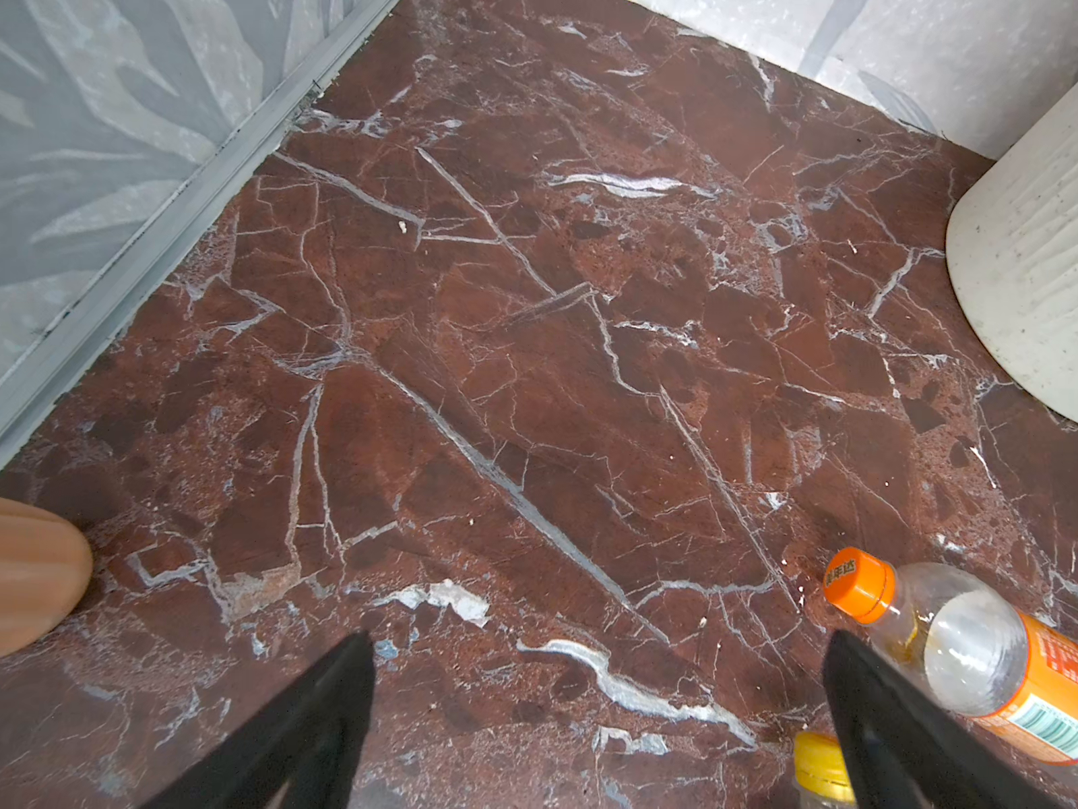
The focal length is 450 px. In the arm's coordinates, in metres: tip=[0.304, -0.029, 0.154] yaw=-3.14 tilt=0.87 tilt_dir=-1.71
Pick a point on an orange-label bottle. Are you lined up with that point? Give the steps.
Orange-label bottle: at (1055, 720)
Where the gripper would land if it went straight down: (543, 629)
Error right in the image ≈ 0.221 m
Error up in the image ≈ -0.035 m
Image right, in the arm's axes = (cos(yaw), sin(yaw)) = (cos(-3.14), sin(-3.14)) = (-1.000, -0.002)
Image up, in the arm's axes = (-sin(yaw), cos(yaw)) = (0.002, -1.000)
Move = error right * image right + error up * image up = 0.221 * (-1.000, -0.002) + (-0.035) * (0.002, -1.000) = (-0.221, 0.035) m
Target = tip + move = (0.304, -0.029) + (-0.221, 0.035) = (0.083, 0.006) m
Length of the move = sqrt((-0.221)^2 + 0.035^2) = 0.224 m
Lined up (within 0.02 m)? 0.224 >= 0.02, so no
